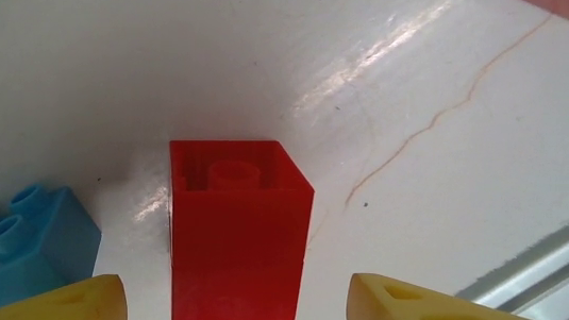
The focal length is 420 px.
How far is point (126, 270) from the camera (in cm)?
12.9
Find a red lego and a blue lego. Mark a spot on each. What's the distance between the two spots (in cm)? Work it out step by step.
Red lego: pixel (241, 195), depth ~ 9.0 cm
Blue lego: pixel (2, 260), depth ~ 9.0 cm
Offset across the image ~ 5.4 cm
Depth offset = 9.0 - 9.0 = 0.0 cm
Distance = sqrt(offset across the image**2 + depth offset**2) = sqrt(5.4**2 + 0.0**2) = 5.4 cm
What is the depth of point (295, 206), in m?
0.092
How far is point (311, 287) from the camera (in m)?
0.143
